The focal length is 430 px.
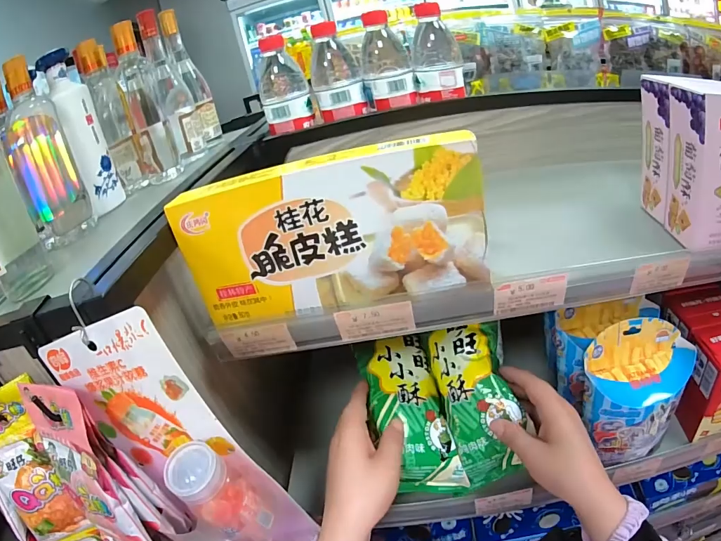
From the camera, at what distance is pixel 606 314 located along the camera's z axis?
0.382 meters

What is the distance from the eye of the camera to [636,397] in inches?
11.61

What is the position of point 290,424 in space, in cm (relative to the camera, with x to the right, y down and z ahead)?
(-8.6, 18.8, 50.3)

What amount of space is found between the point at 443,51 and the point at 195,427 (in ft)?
1.545

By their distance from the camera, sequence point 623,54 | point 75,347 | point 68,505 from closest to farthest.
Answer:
point 75,347 → point 68,505 → point 623,54

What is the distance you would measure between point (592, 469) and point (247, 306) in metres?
0.289

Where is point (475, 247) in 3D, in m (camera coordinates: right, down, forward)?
(0.076, -0.016, 0.281)

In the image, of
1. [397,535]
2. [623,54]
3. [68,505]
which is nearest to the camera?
[68,505]

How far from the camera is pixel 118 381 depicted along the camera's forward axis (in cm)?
23.0

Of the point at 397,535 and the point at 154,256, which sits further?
the point at 397,535

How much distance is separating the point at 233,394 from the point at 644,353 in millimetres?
392

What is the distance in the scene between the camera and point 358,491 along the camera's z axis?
280mm

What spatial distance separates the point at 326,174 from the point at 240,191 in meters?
0.058

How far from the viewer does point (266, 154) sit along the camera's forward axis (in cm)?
50.2

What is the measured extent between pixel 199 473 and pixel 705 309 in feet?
1.579

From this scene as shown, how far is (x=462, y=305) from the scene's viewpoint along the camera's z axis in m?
0.300

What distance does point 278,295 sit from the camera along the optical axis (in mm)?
308

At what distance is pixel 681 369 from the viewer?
0.296 m

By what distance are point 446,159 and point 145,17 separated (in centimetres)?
56.4

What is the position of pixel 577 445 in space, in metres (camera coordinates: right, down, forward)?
(0.165, 0.127, 0.276)

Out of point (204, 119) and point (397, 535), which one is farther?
point (204, 119)

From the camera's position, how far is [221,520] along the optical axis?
0.776 ft
